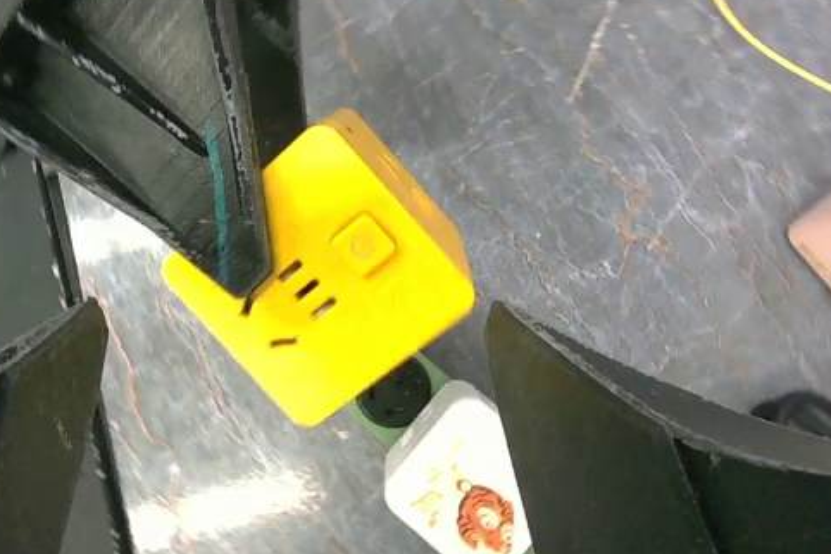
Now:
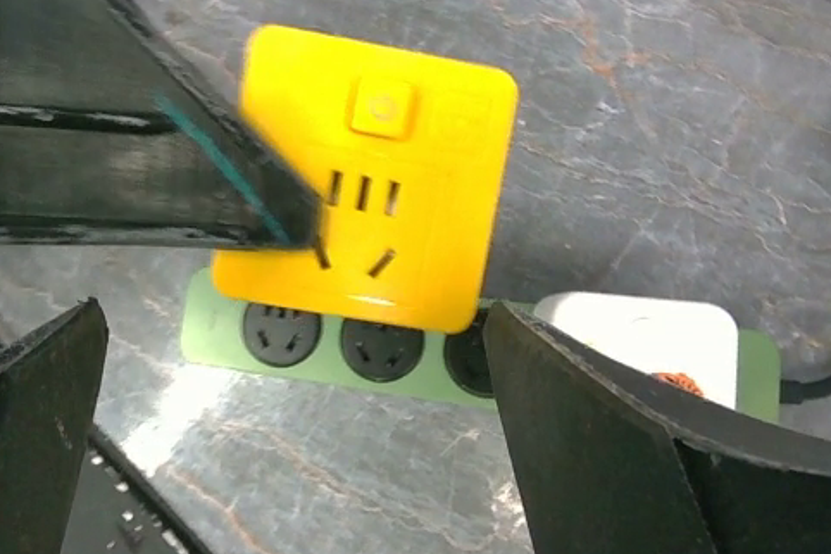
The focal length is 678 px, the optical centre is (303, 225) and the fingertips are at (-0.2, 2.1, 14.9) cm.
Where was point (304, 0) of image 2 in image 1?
[441, 22]
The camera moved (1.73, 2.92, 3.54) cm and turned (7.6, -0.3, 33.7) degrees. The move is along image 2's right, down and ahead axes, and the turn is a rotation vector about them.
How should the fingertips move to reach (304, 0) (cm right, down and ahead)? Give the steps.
Match in image 1: (441, 22)
Lens distortion: small
Without the rotation = (441, 22) rotated by (-7.6, 0.3, -33.7) degrees = (334, 71)
Parallax in y = 71 − 0 = 71 px
Pixels from centre = 71 − 225 = -154 px
Depth = (focal length × move down − pixels from centre × move ahead) / parallax = (678 × 2.92 − (-154) × 3.54) / 71 = (1979.76 − (-545.16)) / 71 = 2524.92 / 71 = 35.6 cm
Right of the camera = (x − centre x) × depth / focal length = (304 − 303) × 35.6 / 678 = 0.1 cm
Down from the camera = (y − centre y) × depth / focal length = (0 − 225) × 35.6 / 678 = -11.8 cm
From the fingertips = (right, down, depth) − fingertips = (0.1, -11.8, 35.6) − (-0.2, 2.1, 14.9) = (0.3, -13.9, 20.7) cm
Between the fingers? no
